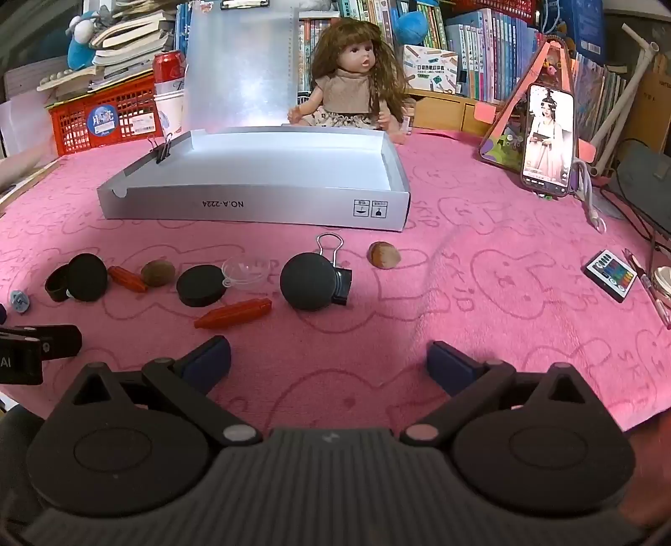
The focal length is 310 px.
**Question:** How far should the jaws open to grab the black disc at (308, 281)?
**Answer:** Approximately 1.3 in.

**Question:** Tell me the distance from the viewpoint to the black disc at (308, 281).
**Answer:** I'd estimate 7.0 in.

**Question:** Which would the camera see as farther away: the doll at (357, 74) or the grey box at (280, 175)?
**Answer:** That's the doll.

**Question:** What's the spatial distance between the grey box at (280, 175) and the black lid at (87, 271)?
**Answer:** roughly 9.2 in

